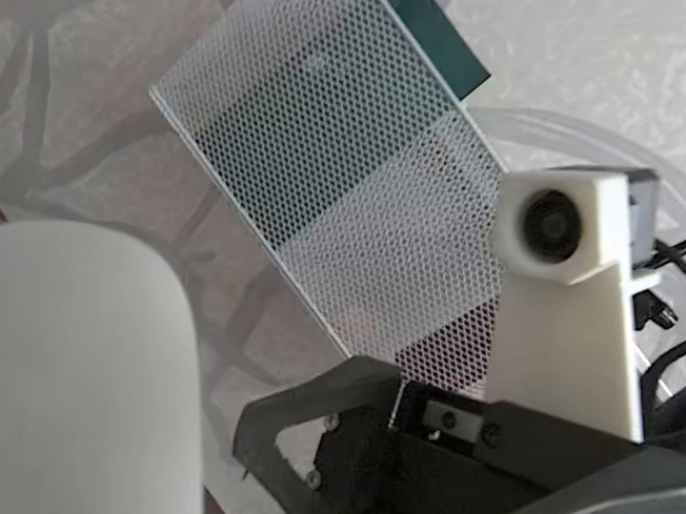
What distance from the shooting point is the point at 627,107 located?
2.118ft

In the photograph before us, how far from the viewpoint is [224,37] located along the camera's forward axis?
0.551 metres

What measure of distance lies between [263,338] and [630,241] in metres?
0.512

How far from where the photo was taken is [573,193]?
236 millimetres

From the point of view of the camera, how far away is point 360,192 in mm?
584

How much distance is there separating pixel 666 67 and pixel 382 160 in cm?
23.9

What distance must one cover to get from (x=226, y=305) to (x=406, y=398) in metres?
0.467

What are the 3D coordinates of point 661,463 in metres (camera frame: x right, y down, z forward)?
(0.078, 0.049, 0.196)

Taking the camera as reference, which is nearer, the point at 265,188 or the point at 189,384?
the point at 189,384

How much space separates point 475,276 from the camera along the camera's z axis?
1.991 ft

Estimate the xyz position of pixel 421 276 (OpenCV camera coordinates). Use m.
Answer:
(0.058, 0.017, 0.598)

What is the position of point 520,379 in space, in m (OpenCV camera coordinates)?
(0.056, 0.039, 0.249)

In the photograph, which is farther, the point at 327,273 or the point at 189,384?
the point at 327,273

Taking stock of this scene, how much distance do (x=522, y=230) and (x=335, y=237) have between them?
33.8 centimetres

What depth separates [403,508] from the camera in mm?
258

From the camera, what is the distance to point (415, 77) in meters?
0.584

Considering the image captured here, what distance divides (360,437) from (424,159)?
370 millimetres

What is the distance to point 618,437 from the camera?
0.734 feet

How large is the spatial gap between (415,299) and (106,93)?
35.3 centimetres

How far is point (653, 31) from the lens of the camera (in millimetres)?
633
